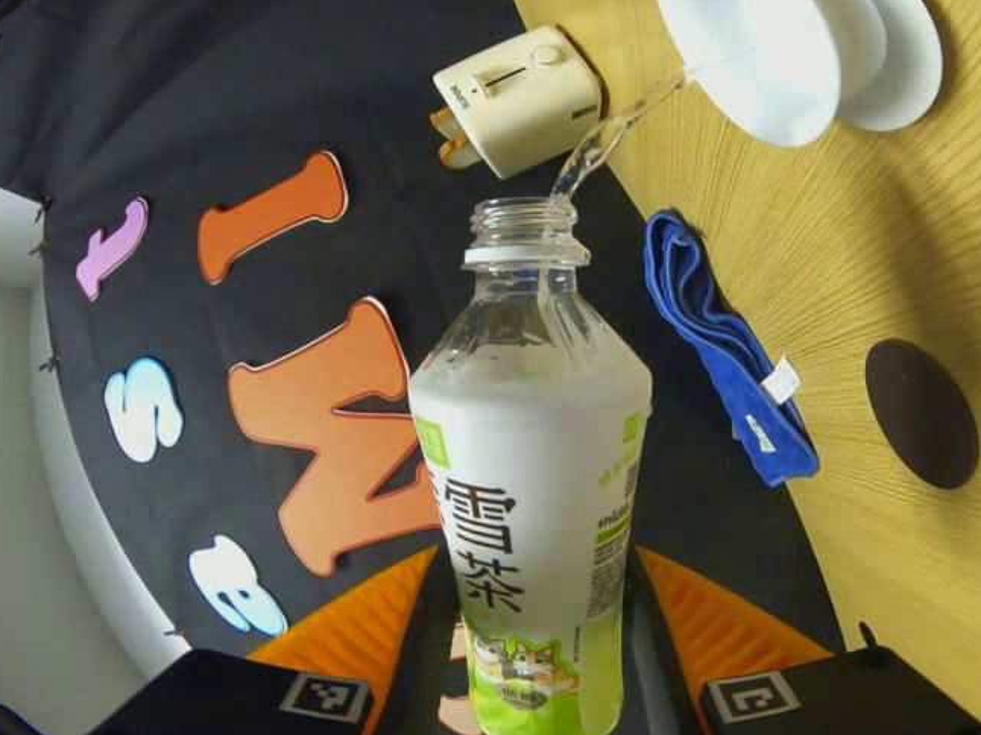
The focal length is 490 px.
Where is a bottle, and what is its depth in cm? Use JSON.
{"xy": [527, 383], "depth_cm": 9.0}
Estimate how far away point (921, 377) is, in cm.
18.1
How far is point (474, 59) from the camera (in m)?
0.427
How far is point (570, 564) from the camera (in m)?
0.097
